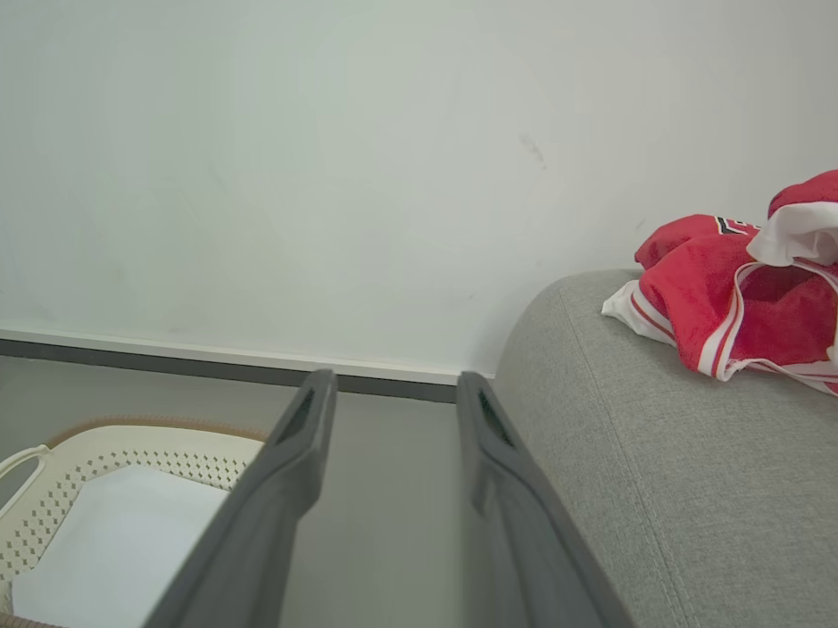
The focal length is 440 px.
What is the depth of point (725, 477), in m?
0.246
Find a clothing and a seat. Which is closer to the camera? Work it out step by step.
Clothing: pixel (805, 293), depth ~ 28.5 cm
Seat: pixel (680, 499), depth ~ 24.6 cm
Comparison: 24.6 < 28.5
Closer to the camera: seat
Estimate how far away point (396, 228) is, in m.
0.629
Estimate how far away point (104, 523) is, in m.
0.507
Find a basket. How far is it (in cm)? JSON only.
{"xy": [99, 464], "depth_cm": 53.7}
